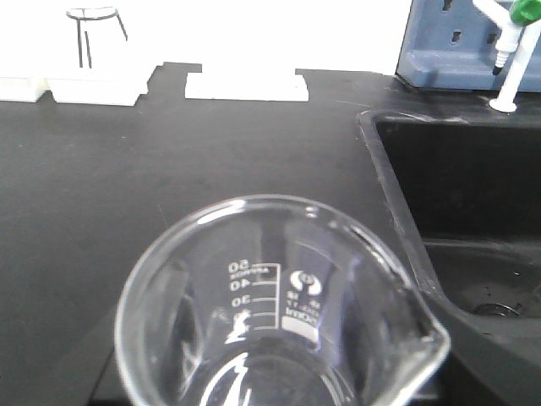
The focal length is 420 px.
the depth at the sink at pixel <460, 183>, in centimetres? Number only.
78.7
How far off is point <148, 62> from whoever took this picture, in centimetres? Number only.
77.6
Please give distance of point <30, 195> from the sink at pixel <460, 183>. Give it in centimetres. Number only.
70.1
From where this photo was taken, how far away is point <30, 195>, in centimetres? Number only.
50.8
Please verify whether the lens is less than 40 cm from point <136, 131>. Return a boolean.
false
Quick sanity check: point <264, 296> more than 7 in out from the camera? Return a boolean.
false
